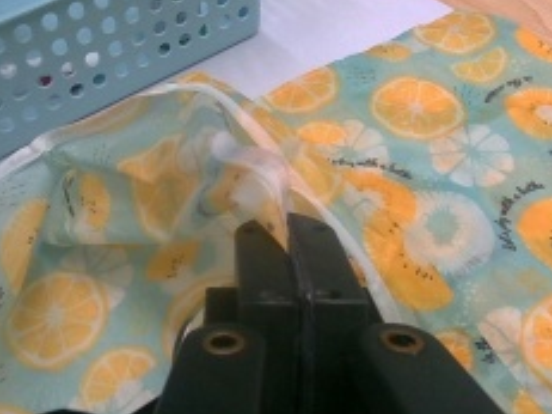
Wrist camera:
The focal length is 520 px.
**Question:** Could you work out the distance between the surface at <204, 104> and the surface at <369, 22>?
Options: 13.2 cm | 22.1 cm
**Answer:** 22.1 cm

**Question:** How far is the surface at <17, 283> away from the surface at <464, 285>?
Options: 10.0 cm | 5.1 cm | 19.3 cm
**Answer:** 19.3 cm

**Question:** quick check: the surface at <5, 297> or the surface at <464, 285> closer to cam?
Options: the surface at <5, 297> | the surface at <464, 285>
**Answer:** the surface at <5, 297>

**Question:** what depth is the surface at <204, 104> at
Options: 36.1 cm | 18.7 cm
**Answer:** 18.7 cm

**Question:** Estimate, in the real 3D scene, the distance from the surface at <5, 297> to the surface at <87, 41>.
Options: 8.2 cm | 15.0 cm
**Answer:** 15.0 cm

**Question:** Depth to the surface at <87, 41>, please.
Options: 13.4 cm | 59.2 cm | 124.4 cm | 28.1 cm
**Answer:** 28.1 cm

